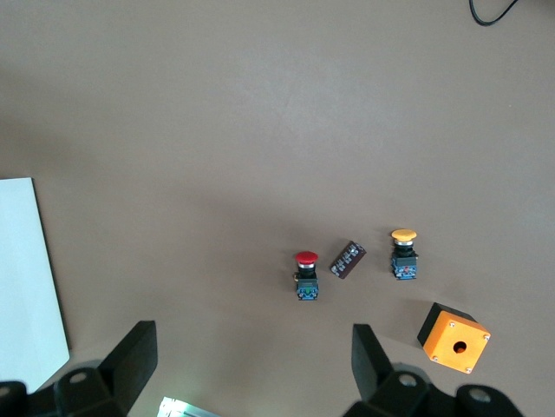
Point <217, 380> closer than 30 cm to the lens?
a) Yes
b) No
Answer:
b
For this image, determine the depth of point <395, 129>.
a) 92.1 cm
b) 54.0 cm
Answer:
b
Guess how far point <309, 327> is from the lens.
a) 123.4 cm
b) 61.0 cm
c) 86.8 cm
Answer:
b
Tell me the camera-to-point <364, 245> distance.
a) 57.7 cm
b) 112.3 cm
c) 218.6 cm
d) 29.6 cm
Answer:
a
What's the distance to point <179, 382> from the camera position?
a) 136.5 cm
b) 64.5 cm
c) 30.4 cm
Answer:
b
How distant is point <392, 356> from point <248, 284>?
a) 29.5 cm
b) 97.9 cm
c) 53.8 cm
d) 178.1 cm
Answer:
a
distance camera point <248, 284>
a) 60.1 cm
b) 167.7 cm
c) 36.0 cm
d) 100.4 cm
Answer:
a
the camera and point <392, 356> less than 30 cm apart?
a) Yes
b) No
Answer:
b
